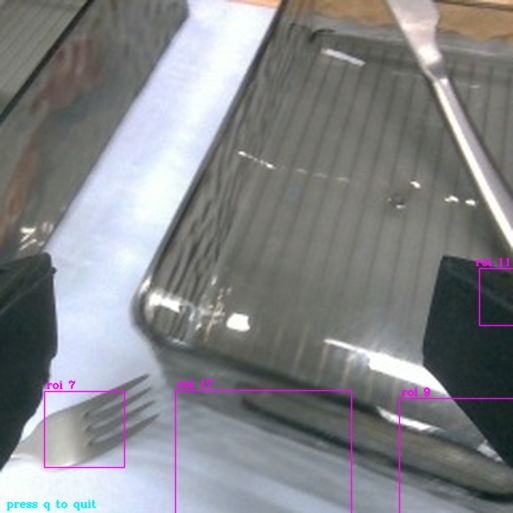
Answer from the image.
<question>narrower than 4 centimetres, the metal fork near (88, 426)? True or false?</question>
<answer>True</answer>
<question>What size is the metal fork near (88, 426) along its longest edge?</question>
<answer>6 centimetres</answer>
